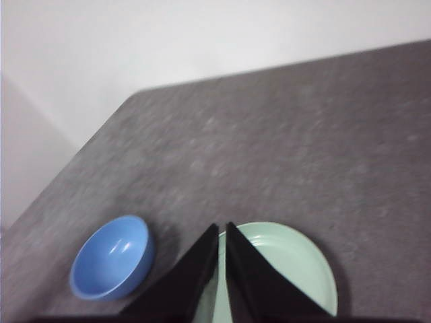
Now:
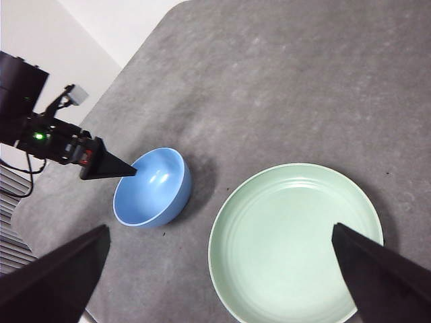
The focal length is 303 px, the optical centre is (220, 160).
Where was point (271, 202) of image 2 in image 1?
hidden
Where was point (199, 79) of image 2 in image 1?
[159, 153]
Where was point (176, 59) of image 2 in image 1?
[137, 137]
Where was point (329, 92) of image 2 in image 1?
[276, 161]
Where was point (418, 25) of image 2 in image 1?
[339, 108]
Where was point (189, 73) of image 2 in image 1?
[149, 149]
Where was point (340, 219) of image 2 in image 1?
[297, 272]
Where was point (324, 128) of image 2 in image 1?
[275, 192]
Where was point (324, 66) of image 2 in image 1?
[270, 140]
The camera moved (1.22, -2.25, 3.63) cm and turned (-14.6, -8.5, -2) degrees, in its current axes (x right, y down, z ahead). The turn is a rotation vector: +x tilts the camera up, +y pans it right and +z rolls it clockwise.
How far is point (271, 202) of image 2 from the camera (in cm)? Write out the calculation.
Same point in image 1: hidden, so can't triangulate
Estimated depth ≈ 39.9 cm
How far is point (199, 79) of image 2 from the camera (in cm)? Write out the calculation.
Same point in image 1: (159, 153)
Lens distortion: small
Without the rotation = (159, 153) rotated by (14.6, 8.5, 2) degrees = (205, 73)
Parallax in x = 205 - 199 = 6 px, too small to triangulate
Estimated depth ≈ 65.7 cm
